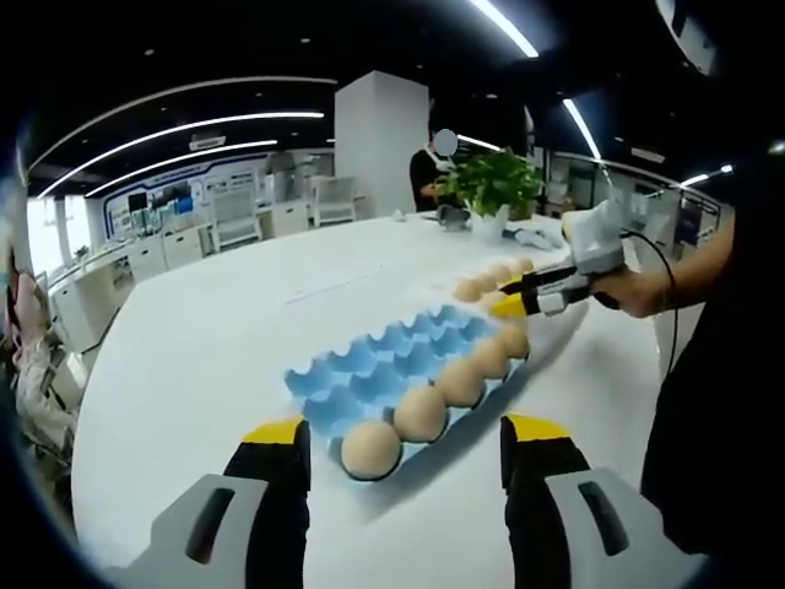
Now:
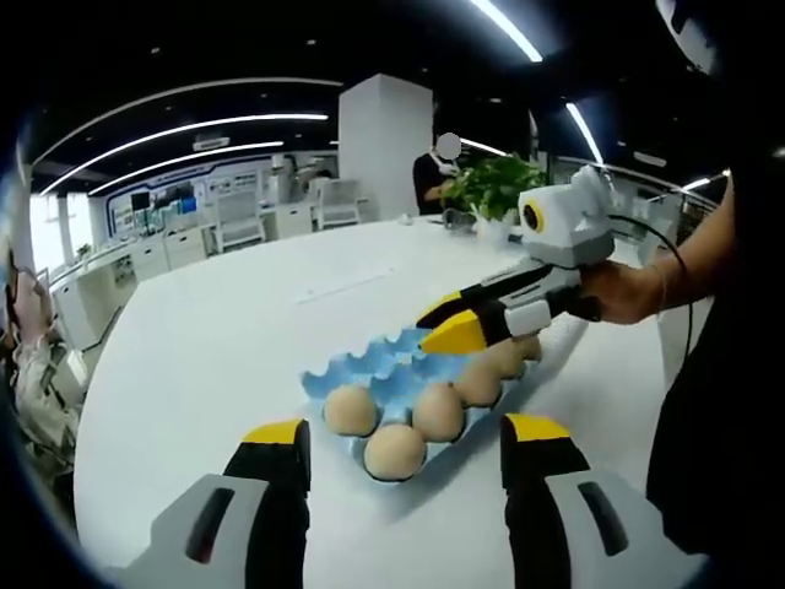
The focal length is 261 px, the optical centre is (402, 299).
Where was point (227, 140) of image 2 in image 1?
[223, 139]
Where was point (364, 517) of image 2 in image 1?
[343, 514]
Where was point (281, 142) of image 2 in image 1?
[277, 141]
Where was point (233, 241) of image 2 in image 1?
[230, 240]
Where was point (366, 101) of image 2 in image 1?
[361, 98]
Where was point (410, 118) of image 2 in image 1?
[405, 115]
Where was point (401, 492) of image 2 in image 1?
[376, 491]
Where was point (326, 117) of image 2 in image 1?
[322, 115]
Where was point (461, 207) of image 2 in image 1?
[455, 204]
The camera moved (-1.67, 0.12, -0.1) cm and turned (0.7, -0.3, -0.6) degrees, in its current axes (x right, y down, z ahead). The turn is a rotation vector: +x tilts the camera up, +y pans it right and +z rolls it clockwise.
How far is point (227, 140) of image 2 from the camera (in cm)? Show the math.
Same point in image 1: (223, 139)
Lens distortion: too large to triangulate
Estimated depth ≈ 421.7 cm
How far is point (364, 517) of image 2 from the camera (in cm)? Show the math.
Same point in image 1: (343, 514)
Lens distortion: too large to triangulate
Estimated depth ≈ 13.8 cm
